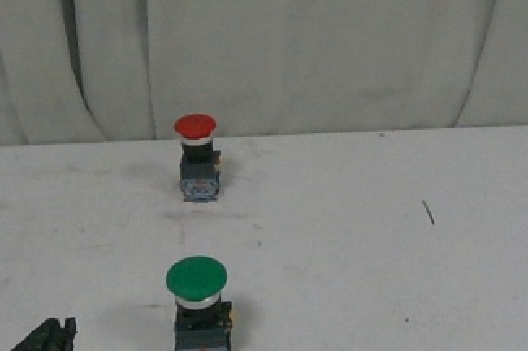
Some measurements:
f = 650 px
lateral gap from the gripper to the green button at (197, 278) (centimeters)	left 4
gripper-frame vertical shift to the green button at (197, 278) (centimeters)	down 19
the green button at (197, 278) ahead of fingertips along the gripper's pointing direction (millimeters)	239
